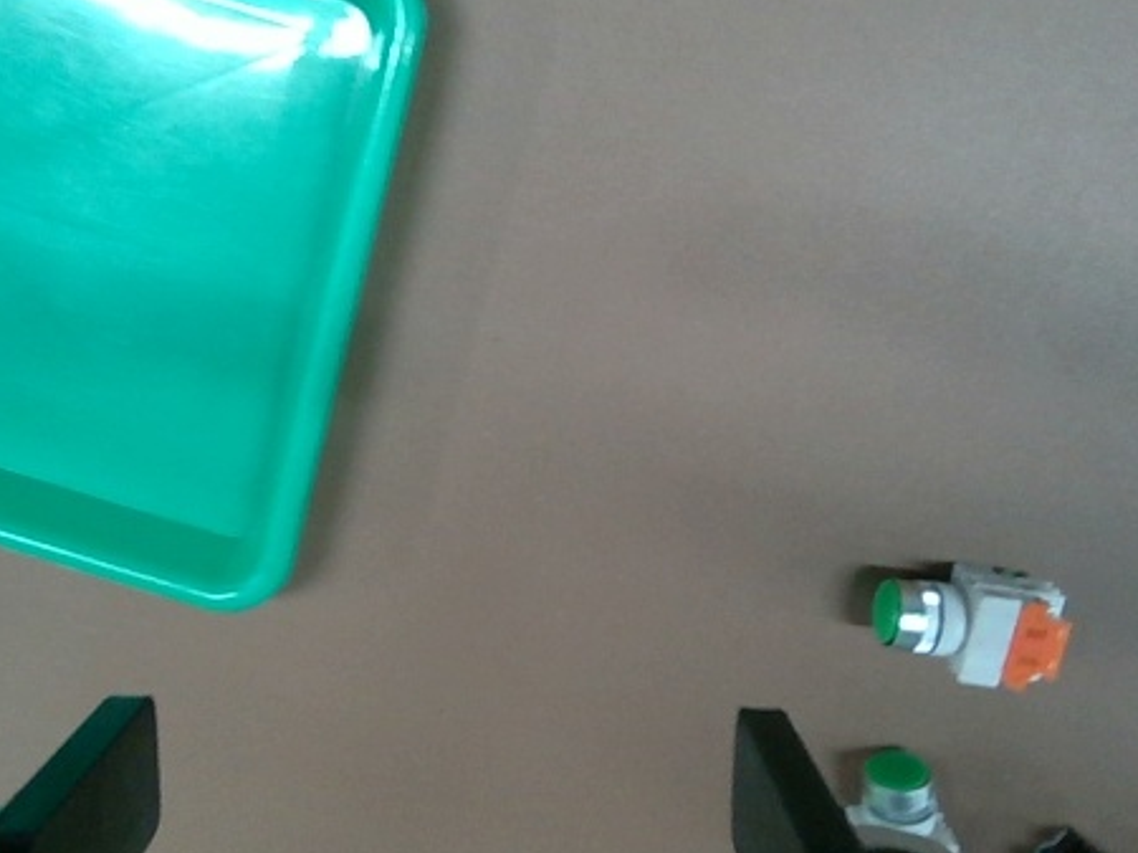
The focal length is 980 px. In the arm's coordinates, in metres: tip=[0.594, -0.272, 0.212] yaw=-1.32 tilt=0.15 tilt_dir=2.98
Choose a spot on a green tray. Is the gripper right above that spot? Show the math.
Green tray: pixel (49, 110)
Spot straight below the gripper: (516, 425)
Error right in the picture ≈ -0.169 m
Error up in the picture ≈ 0.121 m
Picture right, in the arm's axes = (cos(yaw), sin(yaw)) = (cos(-1.32), sin(-1.32)) = (0.248, -0.969)
Picture up, in the arm's axes = (-sin(yaw), cos(yaw)) = (0.969, 0.248)
Move = error right × picture right + error up × picture up = -0.169 × (0.248, -0.969) + 0.121 × (0.969, 0.248) = (0.075, 0.194) m
New position = tip + move = (0.594, -0.272) + (0.075, 0.194) = (0.669, -0.078) m
Distance to move = √(0.075² + 0.194²) = 0.208 m
Lined up (within 0.02 m)? 0.208 ≥ 0.02, so no
